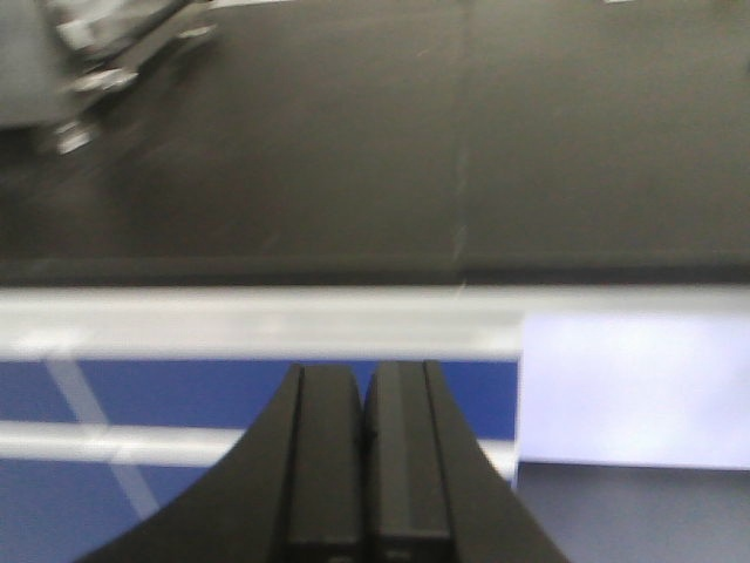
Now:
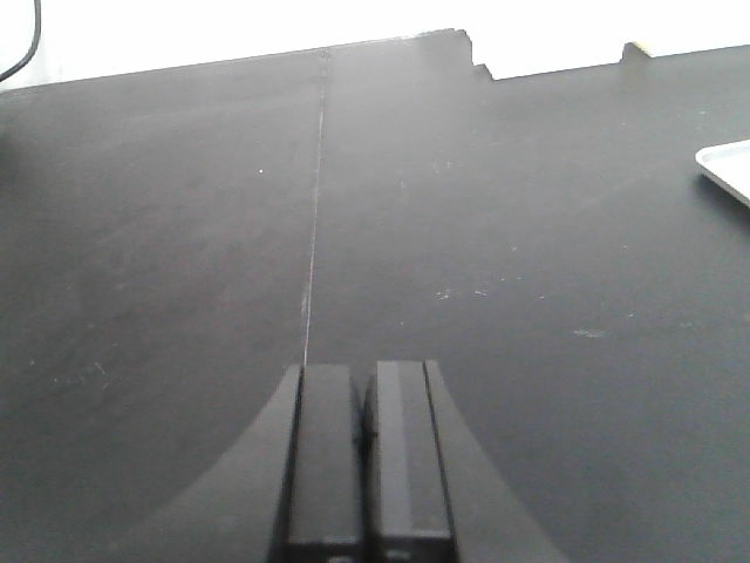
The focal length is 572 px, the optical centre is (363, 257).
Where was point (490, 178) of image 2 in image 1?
[598, 58]
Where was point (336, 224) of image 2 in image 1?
[482, 80]
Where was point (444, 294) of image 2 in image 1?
[558, 112]
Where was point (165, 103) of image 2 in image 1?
[341, 16]
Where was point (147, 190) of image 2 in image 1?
[340, 63]
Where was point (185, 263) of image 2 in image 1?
[377, 97]
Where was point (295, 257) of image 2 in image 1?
[454, 95]
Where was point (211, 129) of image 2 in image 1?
[381, 30]
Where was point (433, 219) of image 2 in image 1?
[553, 78]
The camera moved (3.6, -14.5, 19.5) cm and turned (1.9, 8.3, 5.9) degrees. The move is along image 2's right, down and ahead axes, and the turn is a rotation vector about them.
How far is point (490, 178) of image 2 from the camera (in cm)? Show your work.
In image 1: (598, 58)
Lens distortion: small
Corrected for the turn = (598, 58) rotated by (-1.9, -8.3, -5.9) degrees = (485, 70)
Shift in y = 70 - 178 = -108 px
Pixels from centre = 70 - 257 = -187 px
Depth = (focal length · move down - pixels from centre · move ahead) / shift = (572 · (-14.5) - (-187) · 19.5) / (-108) = (-8294 - (-3646.5)) / (-108) = -4647.5 / (-108) = 43.0 cm
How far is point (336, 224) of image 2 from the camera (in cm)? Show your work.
In image 1: (482, 80)
Lens distortion: small
Corrected for the turn = (482, 80) rotated by (-1.9, -8.3, -5.9) degrees = (380, 97)
Shift in y = 97 - 224 = -127 px
Pixels from centre = 97 - 257 = -160 px
Depth = (focal length · move down - pixels from centre · move ahead) / shift = (572 · (-14.5) - (-160) · 19.5) / (-127) = (-8294 - (-3120)) / (-127) = -5174 / (-127) = 40.7 cm
